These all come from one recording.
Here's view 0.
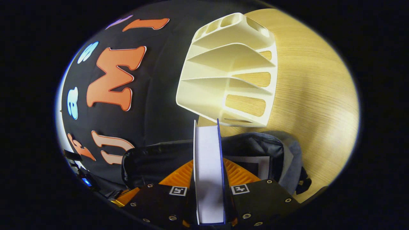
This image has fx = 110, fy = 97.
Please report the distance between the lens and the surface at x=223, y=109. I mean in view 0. 37.5 cm
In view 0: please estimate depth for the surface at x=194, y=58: 28.4 cm
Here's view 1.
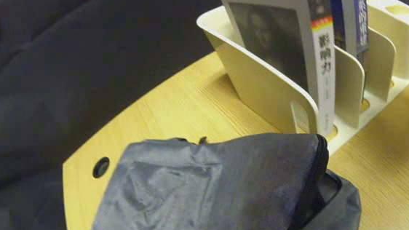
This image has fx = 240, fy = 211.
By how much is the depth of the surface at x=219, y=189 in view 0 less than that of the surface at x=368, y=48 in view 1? 16.7 cm
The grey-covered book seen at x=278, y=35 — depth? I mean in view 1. 25.3 cm
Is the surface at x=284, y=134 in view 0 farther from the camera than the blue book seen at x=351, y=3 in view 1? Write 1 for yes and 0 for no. 0
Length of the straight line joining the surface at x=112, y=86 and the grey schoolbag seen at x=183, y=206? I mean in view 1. 39.6 cm
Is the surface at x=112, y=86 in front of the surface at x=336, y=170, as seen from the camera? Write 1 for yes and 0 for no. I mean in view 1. 0
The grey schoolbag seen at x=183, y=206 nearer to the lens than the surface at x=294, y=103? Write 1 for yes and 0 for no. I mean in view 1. 0
